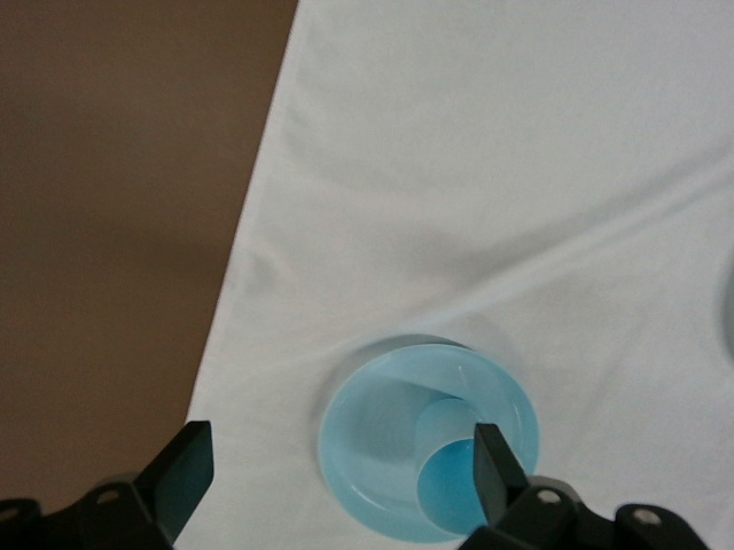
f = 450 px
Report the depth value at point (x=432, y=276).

about 14.3 inches

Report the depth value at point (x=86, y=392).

about 15.1 inches

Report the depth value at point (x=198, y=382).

about 15.0 inches

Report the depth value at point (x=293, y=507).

about 15.9 inches

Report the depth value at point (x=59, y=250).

about 14.1 inches

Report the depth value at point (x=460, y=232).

about 14.0 inches

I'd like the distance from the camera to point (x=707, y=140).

about 13.5 inches

